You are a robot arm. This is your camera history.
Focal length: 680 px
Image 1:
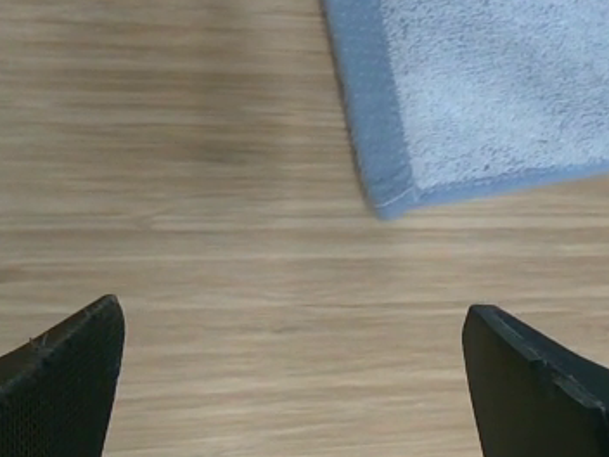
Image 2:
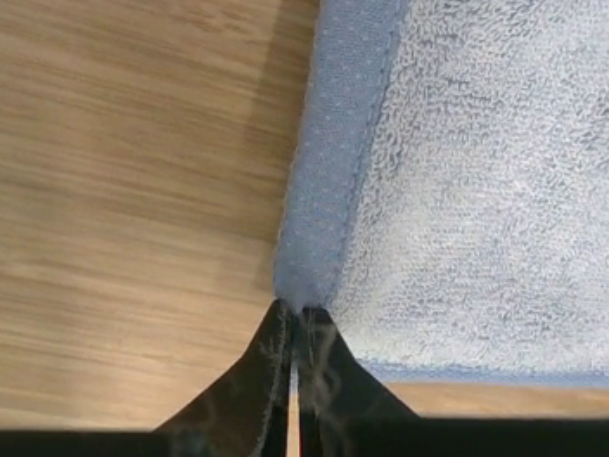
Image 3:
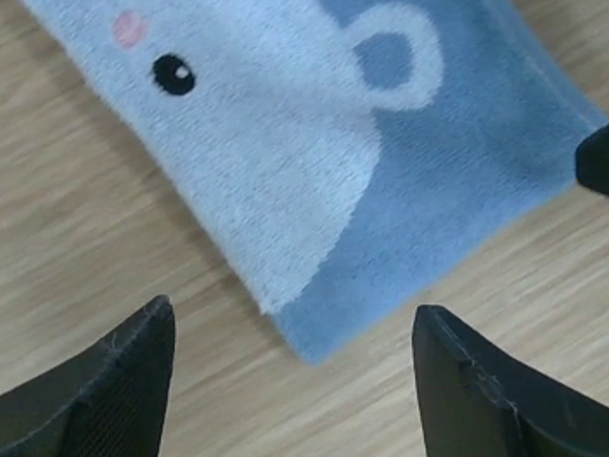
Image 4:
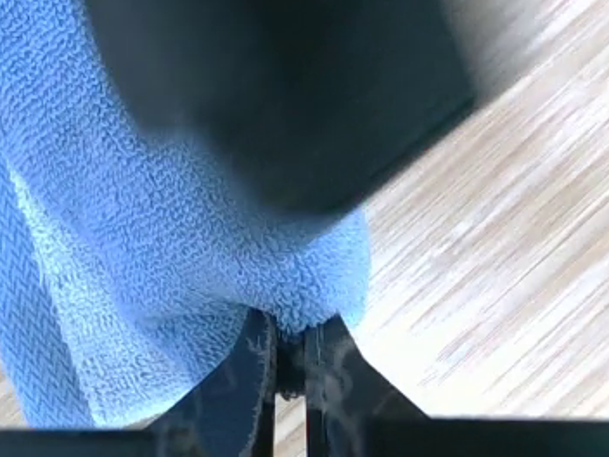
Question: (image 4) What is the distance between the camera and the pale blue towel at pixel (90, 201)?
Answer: 14 cm or so.

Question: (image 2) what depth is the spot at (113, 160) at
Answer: That's 15 cm.

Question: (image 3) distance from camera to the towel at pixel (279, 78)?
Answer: Its depth is about 22 cm.

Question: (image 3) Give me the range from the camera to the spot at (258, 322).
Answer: Estimated at 24 cm.

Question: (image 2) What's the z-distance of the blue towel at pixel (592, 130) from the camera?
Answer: Roughly 15 cm.

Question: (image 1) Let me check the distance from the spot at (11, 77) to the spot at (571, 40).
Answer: Roughly 17 cm.

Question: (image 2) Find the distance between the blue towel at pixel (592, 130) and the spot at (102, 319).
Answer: About 13 cm apart.

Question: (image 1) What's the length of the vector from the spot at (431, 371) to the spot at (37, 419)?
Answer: It comes to 18 cm.

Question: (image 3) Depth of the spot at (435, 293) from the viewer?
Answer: Around 25 cm.

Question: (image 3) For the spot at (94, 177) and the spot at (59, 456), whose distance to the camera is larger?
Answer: My answer is the spot at (94, 177).

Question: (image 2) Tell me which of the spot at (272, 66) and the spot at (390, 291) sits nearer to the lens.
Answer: The nearer one is the spot at (272, 66).

